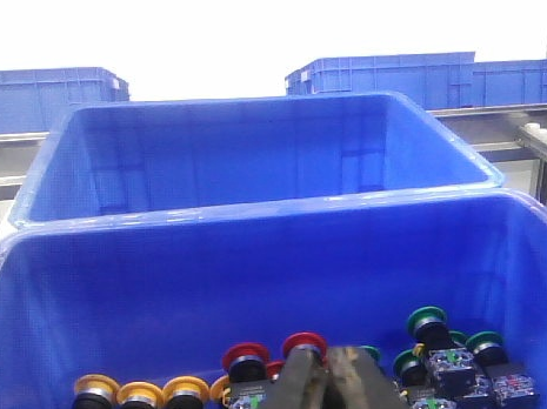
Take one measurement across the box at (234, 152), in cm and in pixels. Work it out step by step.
Actual size ~ 42.8 cm
Endpoints: (31, 170), (452, 134)
Apparent size = sqrt((452 - 31)**2 + (170 - 134)**2) = 423 px
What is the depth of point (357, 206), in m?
0.48
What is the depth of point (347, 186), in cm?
81.3
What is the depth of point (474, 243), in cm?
51.9
